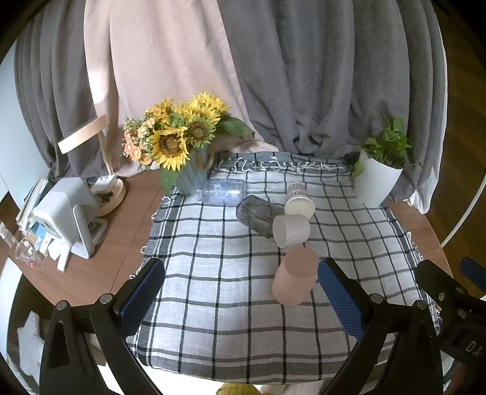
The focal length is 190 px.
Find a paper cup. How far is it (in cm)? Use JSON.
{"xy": [291, 229], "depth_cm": 35.8}
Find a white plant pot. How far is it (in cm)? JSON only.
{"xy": [377, 180], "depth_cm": 40.7}
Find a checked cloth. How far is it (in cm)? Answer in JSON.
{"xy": [215, 321], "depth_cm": 28.8}
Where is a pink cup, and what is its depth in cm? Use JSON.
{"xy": [294, 280], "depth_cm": 24.5}
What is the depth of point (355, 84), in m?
0.410
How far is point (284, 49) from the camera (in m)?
0.356
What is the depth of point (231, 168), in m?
0.616
